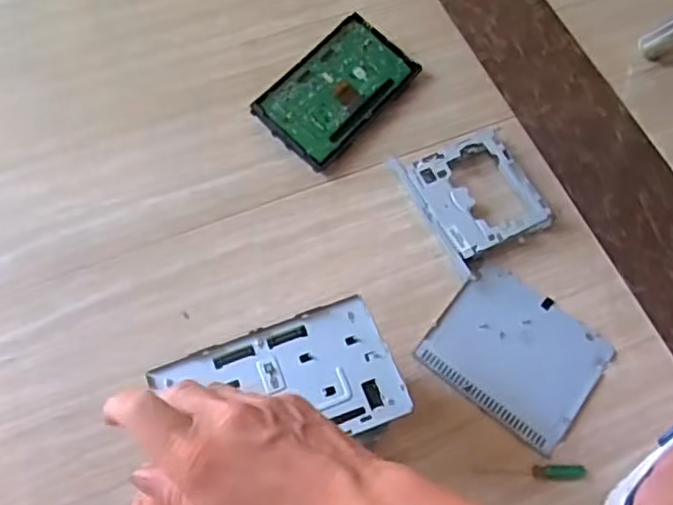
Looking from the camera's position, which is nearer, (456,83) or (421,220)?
(421,220)

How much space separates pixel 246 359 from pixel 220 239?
0.247 m

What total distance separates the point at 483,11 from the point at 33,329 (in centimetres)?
70.8

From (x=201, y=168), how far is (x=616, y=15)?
60.3 centimetres

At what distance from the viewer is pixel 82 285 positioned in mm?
765

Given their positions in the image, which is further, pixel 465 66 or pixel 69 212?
pixel 465 66

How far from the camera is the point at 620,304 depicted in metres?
0.785

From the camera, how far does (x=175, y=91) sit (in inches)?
34.69

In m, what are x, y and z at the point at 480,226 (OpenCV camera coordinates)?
(0.166, -0.030, 0.783)

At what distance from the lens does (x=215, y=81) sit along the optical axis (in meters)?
0.885

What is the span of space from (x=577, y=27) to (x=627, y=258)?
1.131 feet

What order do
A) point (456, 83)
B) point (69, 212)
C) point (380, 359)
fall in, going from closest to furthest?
point (380, 359) → point (69, 212) → point (456, 83)

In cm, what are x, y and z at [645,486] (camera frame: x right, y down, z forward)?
(29.2, 22.2, 64.4)

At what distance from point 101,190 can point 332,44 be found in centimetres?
34.1

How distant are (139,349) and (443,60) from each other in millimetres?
536

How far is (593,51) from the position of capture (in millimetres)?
943

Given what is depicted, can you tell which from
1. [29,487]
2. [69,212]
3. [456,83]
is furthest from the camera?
[456,83]

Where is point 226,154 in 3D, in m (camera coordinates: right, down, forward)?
(-0.136, -0.121, 0.838)

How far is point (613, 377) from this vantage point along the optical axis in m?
0.750

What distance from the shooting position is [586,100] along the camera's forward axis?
0.891m

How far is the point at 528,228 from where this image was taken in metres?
0.779

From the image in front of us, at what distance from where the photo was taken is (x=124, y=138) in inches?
33.45

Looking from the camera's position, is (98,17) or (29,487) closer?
(29,487)
